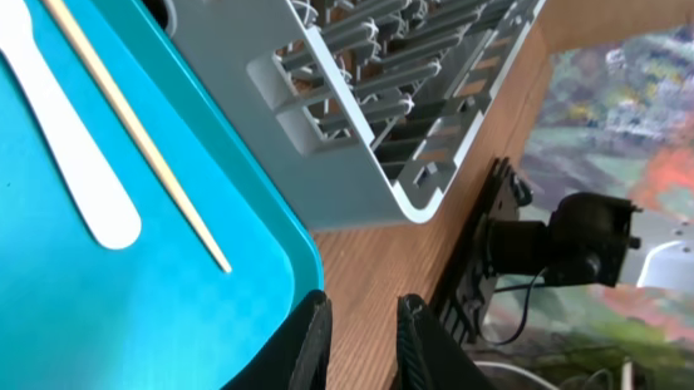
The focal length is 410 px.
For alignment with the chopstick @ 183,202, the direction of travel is left.
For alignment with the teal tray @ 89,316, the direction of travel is left.
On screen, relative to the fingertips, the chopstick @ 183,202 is higher.
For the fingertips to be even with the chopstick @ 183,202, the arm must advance 12.9 cm.
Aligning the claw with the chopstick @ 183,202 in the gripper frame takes 10.4 cm left and 5.0 cm down.
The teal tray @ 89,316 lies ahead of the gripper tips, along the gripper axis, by 7.3 cm.
